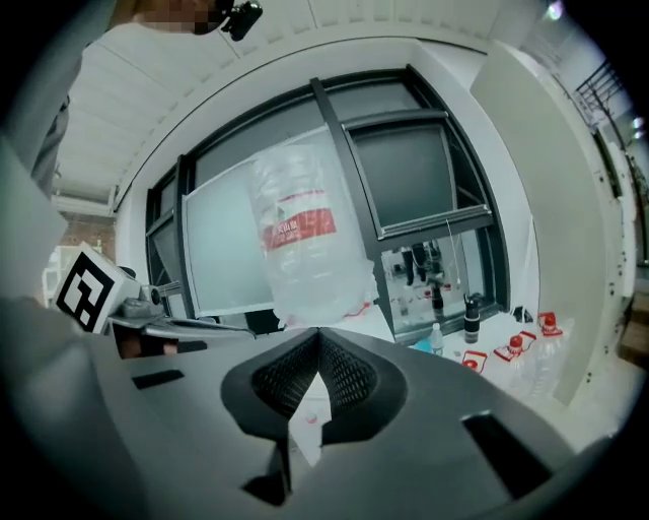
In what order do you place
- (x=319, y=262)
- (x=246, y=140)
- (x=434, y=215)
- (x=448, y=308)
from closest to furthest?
(x=319, y=262) → (x=434, y=215) → (x=448, y=308) → (x=246, y=140)

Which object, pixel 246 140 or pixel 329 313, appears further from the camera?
pixel 246 140

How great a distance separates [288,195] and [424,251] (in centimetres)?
110.0

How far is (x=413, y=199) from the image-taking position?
3.189 ft

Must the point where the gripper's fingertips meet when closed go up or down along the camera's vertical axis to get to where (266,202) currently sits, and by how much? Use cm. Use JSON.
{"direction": "up", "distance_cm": 17.0}

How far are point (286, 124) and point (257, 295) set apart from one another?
4.893 ft

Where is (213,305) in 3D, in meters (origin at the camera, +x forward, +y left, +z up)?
(1.211, 1.001, -0.470)

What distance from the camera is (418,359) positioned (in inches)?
2.18

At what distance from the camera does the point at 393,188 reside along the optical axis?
98.3 centimetres

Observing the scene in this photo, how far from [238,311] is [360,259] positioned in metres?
1.20

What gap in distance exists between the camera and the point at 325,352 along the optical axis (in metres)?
0.09

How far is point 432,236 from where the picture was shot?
781mm

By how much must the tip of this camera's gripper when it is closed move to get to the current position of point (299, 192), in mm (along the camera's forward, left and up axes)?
(202, 39, 184)

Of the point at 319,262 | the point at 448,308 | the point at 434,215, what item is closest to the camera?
the point at 319,262

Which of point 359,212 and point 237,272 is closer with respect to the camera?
point 359,212

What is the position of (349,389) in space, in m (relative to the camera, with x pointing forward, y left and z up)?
(0.067, -0.015, -0.074)

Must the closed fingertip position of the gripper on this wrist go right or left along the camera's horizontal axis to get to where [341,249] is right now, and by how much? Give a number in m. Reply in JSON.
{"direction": "right", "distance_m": 0.049}

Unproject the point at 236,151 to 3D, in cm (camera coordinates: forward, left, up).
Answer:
(122.4, 83.0, 100.8)

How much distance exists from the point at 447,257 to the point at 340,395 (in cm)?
137.3

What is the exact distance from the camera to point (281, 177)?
312mm

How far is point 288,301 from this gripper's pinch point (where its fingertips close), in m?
0.23

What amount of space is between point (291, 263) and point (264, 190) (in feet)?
0.59

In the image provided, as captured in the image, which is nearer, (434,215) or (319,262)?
(319,262)

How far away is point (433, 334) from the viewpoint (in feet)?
1.94

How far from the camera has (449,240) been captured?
100.2 cm

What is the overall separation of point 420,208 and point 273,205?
42.27 inches

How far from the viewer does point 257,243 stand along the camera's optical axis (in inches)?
43.23
